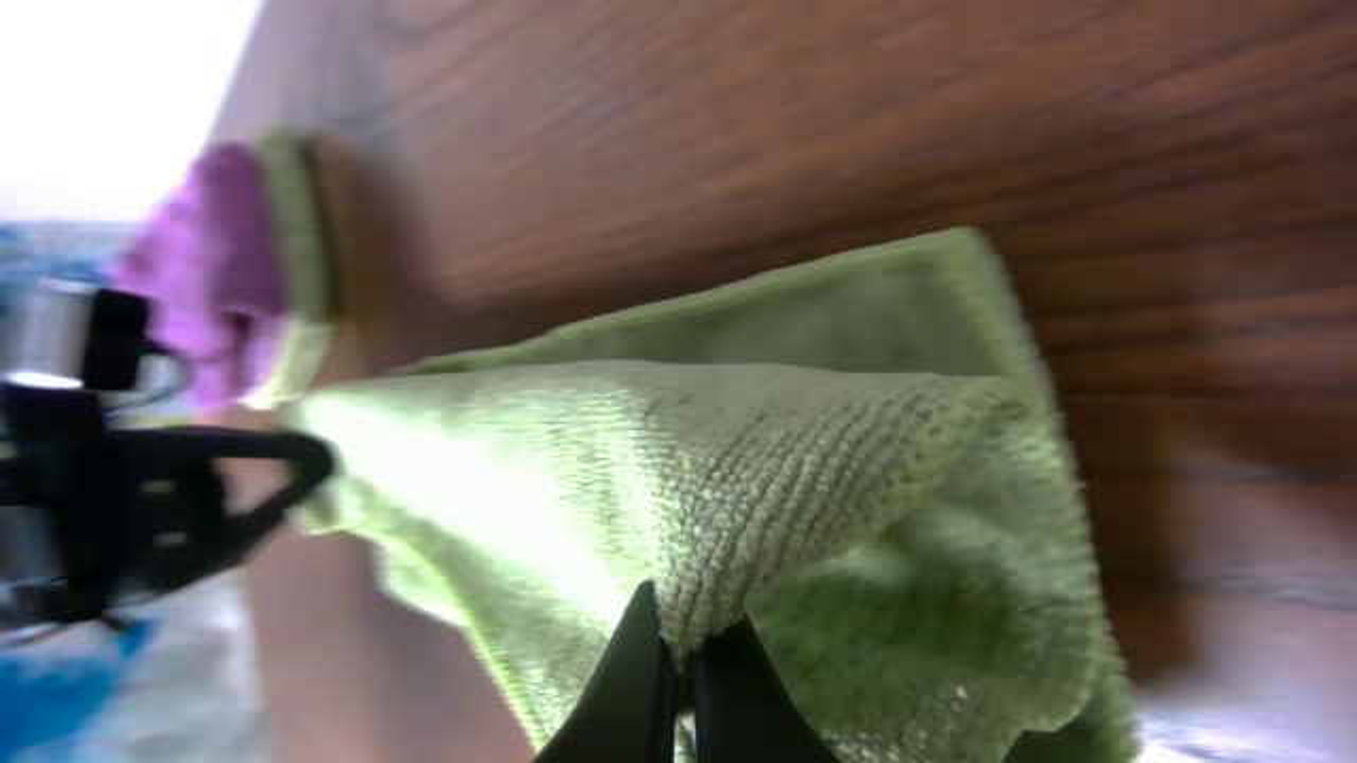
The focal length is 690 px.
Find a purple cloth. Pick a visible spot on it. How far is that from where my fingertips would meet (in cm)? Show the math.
Where the fingertips would meet: pixel (670, 631), depth ≈ 9.5 cm
Purple cloth: pixel (200, 261), depth ≈ 38.2 cm
Ahead = object depth − fingertip depth = 38.2 − 9.5 = 28.7 cm
Right of the fingertips ≈ -26.4 cm
Down from the fingertips ≈ -10.0 cm
Distance = √(ahead² + right² + down²) = √(28.7² + (-26.4)² + (-10.0)²) = 40.3 cm
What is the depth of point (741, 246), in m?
0.155
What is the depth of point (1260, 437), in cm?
8.9
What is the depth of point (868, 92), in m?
0.126
